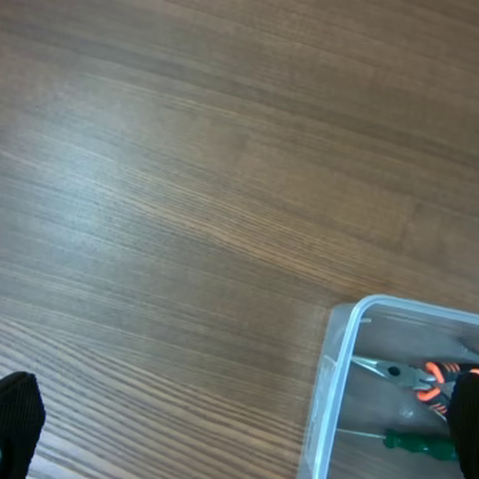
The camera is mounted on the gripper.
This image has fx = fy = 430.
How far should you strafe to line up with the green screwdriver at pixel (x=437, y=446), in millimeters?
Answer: Right: 160 mm.
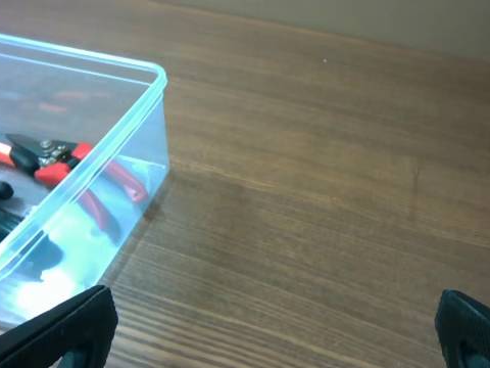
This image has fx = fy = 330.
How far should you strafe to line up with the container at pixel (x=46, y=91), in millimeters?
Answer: Left: 201 mm.
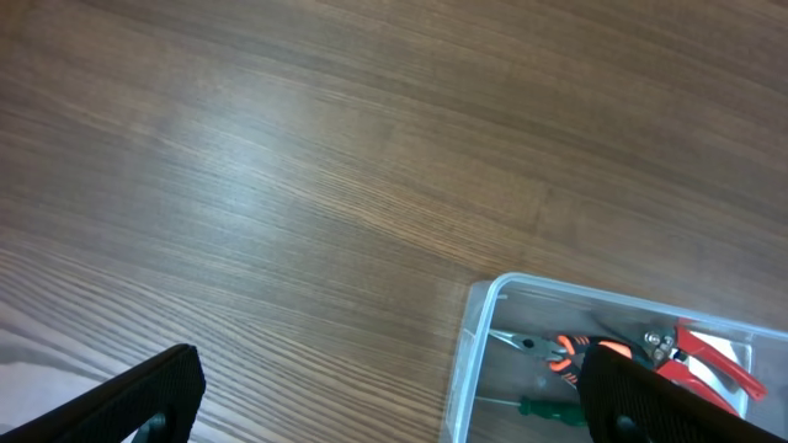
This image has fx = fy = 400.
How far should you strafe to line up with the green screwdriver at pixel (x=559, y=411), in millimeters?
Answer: Right: 152 mm.
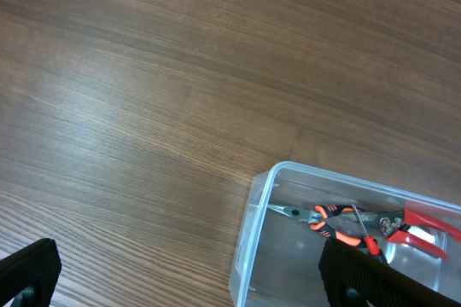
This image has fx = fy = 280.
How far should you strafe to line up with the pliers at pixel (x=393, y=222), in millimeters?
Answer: Right: 263 mm.
